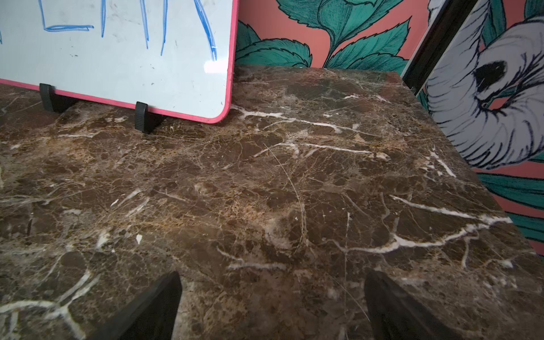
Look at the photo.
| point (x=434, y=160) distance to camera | 23.8 centimeters |
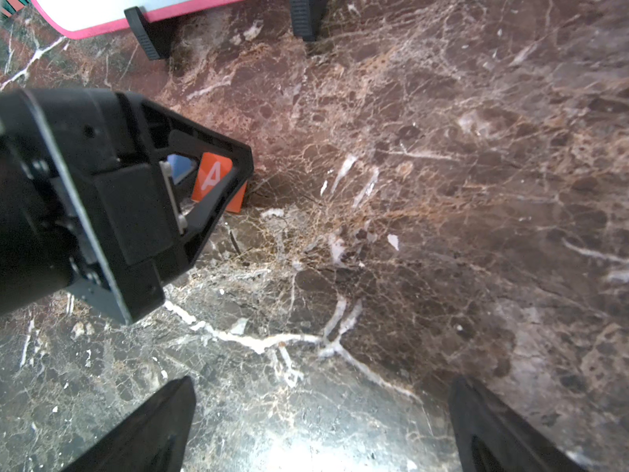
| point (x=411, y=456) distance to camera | 11.7 centimeters |
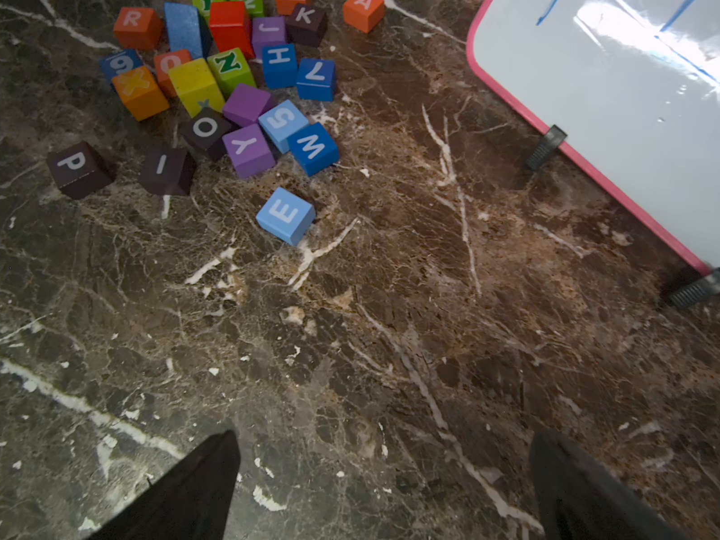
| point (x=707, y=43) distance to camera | 17.0 centimeters |
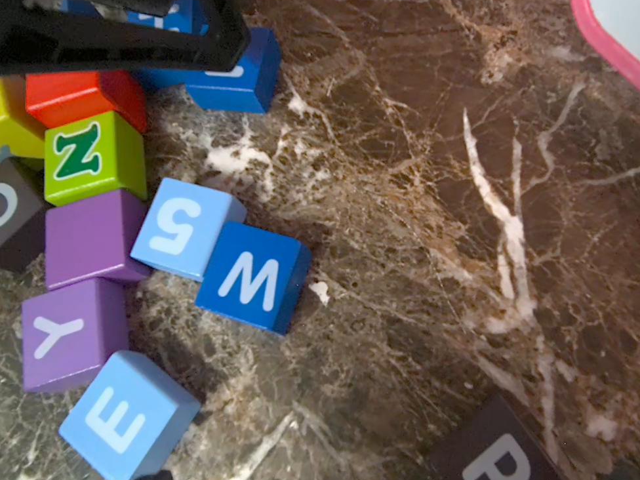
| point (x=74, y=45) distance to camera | 11.7 centimeters |
